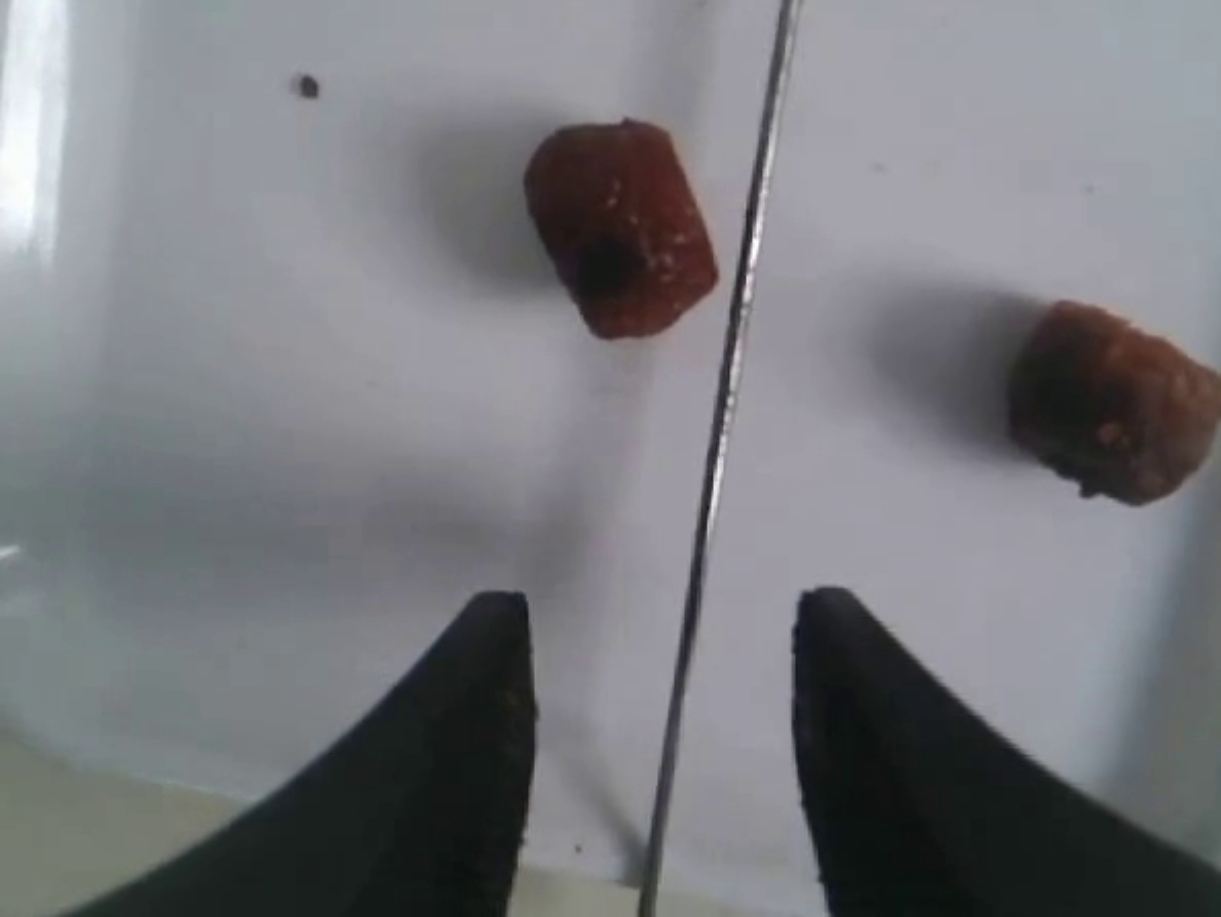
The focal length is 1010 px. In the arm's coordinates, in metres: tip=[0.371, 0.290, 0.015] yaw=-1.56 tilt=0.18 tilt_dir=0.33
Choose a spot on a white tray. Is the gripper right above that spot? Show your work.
White tray: pixel (313, 404)
Spot straight below the gripper: (673, 579)
Gap right in the image ≈ -0.053 m
Gap up in the image ≈ 0.024 m
Image right, in the arm's axes = (cos(yaw), sin(yaw)) = (cos(-1.56), sin(-1.56)) = (0.011, -1.000)
Image up, in the arm's axes = (-sin(yaw), cos(yaw)) = (1.000, 0.011)
Move = gap right * image right + gap up * image up = -0.053 * (0.011, -1.000) + 0.024 * (1.000, 0.011) = (0.023, 0.053) m
Target = tip + move = (0.371, 0.290) + (0.023, 0.053) = (0.394, 0.343) m
Distance to move = sqrt(0.023^2 + 0.053^2) = 0.058 m
Lined up (within 0.02 m)? 0.058 >= 0.02, so no
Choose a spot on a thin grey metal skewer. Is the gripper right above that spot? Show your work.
Thin grey metal skewer: pixel (695, 556)
Spot straight below the gripper: (673, 579)
Gap right in the image ≈ 0.003 m
Gap up in the image ≈ 0.004 m
Image right, in the arm's axes = (cos(yaw), sin(yaw)) = (cos(-1.56), sin(-1.56)) = (0.011, -1.000)
Image up, in the arm's axes = (-sin(yaw), cos(yaw)) = (1.000, 0.011)
Move = gap right * image right + gap up * image up = 0.003 * (0.011, -1.000) + 0.004 * (1.000, 0.011) = (0.004, -0.003) m
Target = tip + move = (0.371, 0.290) + (0.004, -0.003) = (0.375, 0.287) m
Distance to move = sqrt(0.004^2 + (-0.003)^2) = 0.005 m
Lined up (within 0.02 m)? 0.005 < 0.02, so yes
